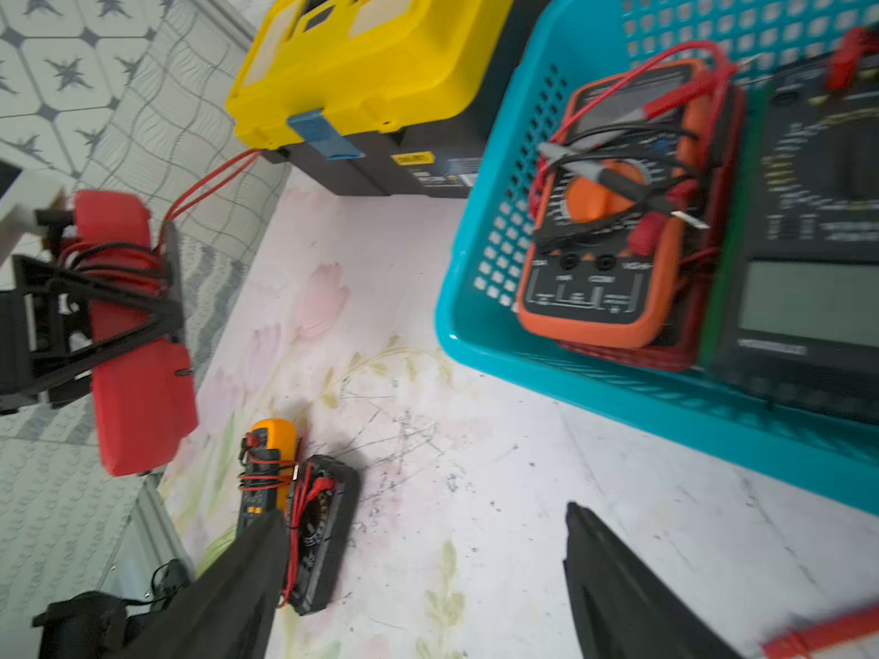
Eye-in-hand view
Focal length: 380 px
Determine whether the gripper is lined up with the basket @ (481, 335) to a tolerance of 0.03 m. No
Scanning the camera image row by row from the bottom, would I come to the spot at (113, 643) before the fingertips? Yes
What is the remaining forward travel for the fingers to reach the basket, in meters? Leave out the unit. 0.147
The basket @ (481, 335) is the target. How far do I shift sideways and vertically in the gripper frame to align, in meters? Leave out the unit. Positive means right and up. (0.038, -0.027)
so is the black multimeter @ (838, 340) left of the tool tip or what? No
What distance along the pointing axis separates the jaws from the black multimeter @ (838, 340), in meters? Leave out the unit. 0.067
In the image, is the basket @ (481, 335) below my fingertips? No
